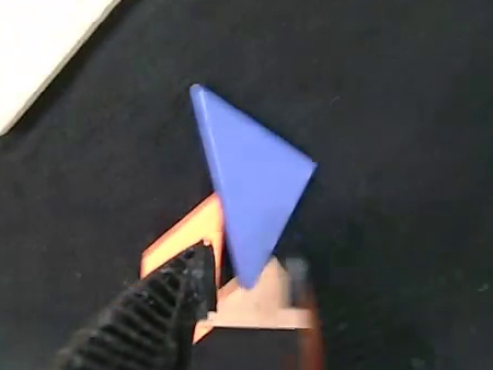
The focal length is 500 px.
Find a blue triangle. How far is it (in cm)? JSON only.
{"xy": [261, 174], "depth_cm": 15.3}
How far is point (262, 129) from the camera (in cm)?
15.2
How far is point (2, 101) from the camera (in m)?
0.14
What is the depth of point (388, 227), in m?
0.18
